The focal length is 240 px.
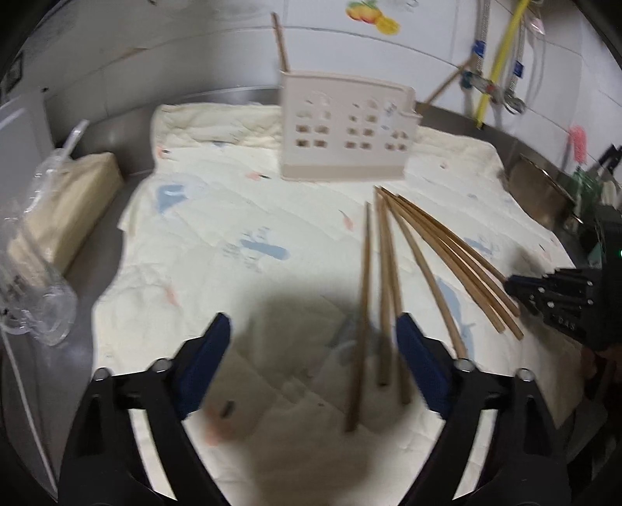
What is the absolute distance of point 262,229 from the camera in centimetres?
23.4

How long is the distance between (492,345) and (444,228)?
5.94 inches

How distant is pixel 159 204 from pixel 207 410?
9.11 inches

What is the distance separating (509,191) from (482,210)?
192 mm

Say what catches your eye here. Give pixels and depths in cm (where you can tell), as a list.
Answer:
- beige utensil holder (346,129): 26.4 cm
- glass mug (39,311)

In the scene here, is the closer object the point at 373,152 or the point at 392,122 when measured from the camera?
the point at 392,122

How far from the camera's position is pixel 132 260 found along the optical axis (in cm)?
18.7

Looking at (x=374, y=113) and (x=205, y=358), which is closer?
(x=205, y=358)

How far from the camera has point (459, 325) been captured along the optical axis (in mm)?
169

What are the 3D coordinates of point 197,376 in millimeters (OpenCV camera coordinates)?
(-42, 45, 70)

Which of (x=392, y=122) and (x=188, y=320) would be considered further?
(x=392, y=122)

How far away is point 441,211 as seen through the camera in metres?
0.289

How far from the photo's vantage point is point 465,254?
8.86 inches

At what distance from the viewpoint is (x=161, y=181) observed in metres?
0.261

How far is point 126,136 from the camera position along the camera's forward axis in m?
0.280

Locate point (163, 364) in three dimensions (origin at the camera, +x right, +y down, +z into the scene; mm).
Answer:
(-53, 40, 65)

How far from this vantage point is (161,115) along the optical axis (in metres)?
0.265

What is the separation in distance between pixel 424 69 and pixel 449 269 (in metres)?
0.392
